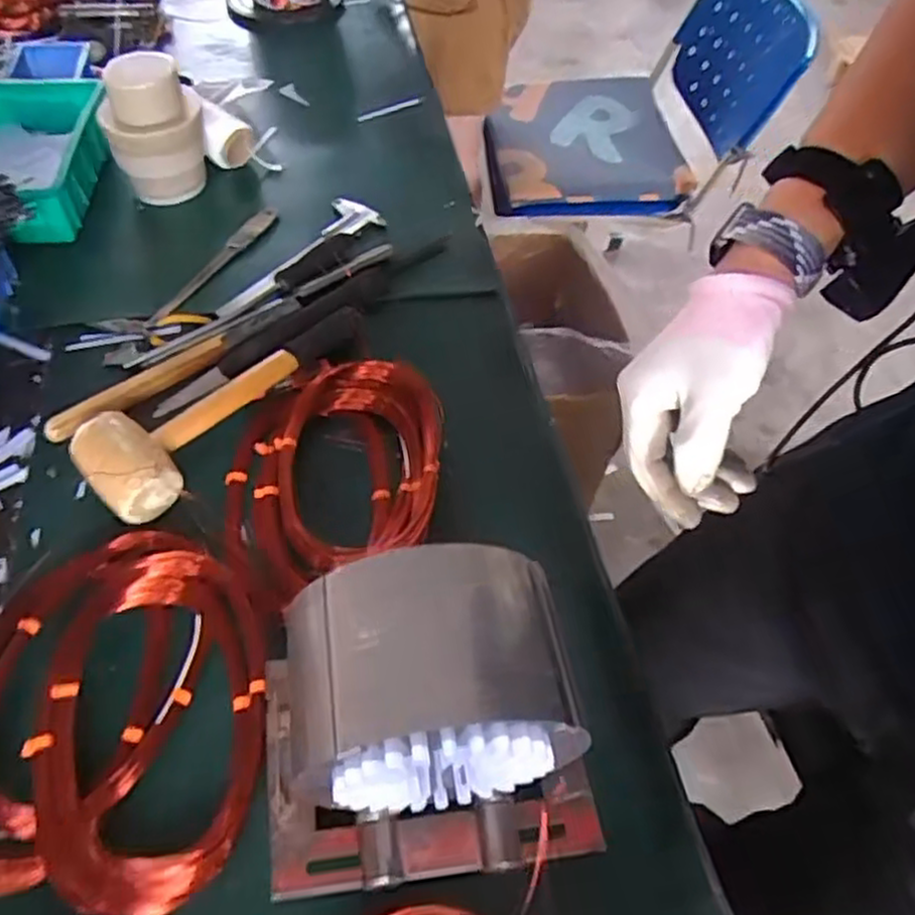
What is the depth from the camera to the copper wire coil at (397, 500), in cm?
62.1
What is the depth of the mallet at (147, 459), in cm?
63.4
